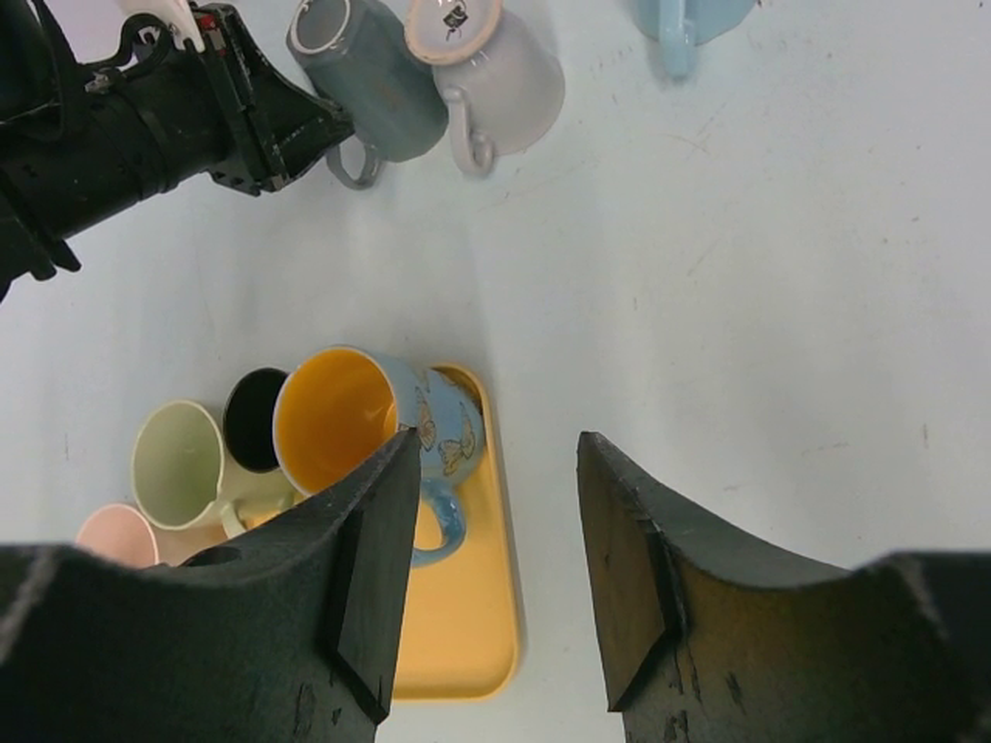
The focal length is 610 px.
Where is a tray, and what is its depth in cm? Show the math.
Pixel: (459, 643)
Edges: (453, 699), (490, 403)
Size in the image = sqrt((490 - 453)^2 + (699 - 403)^2) = 298 px
Physical size ≈ 19.6 cm
Distance from the camera = focal length * physical size / size in the image = 610 * 19.6 / 298 = 40.1 cm
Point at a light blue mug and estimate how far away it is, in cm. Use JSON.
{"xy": [349, 398], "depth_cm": 38.2}
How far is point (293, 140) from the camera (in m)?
0.38
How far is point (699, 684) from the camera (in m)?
0.06
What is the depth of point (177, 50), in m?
0.32
